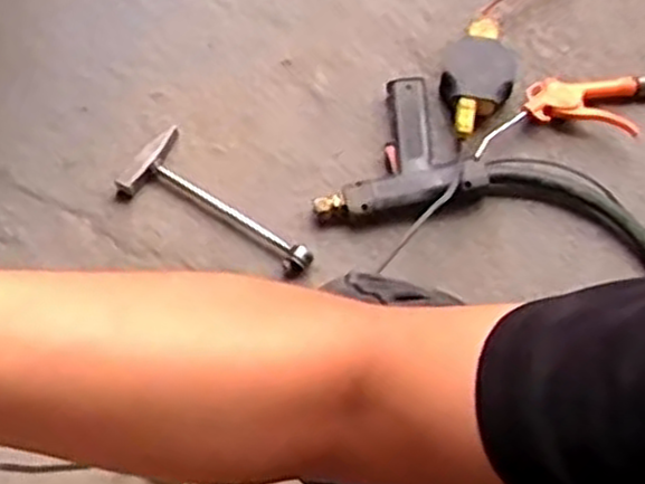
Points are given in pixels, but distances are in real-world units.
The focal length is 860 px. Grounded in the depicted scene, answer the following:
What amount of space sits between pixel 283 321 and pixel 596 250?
715 mm

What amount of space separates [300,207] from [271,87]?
0.17 m

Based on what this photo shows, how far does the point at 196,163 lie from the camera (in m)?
1.01

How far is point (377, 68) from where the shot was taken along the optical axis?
3.474ft

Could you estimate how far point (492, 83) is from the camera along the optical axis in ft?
3.35

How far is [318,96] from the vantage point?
3.433 feet

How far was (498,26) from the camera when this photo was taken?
3.424 feet

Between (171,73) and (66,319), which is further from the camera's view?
(171,73)

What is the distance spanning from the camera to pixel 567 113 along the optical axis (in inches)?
39.67

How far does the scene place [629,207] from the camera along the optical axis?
38.47 inches

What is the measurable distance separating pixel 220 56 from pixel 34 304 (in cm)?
81.8

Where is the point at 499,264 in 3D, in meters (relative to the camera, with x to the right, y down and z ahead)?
(0.201, 0.025, 0.976)

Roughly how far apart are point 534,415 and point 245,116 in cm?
80.2

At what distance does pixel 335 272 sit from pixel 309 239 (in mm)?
48

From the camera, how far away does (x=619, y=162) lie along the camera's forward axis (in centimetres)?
99.7

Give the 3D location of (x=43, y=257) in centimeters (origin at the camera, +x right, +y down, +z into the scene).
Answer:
(-32.4, 1.8, 99.5)

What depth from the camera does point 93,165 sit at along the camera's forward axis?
1019mm

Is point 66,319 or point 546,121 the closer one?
point 66,319

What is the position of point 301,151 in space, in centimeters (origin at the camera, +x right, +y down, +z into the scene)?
(-2.6, -10.9, 102.6)

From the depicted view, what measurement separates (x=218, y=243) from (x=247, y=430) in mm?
659

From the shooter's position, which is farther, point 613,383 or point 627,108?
point 627,108
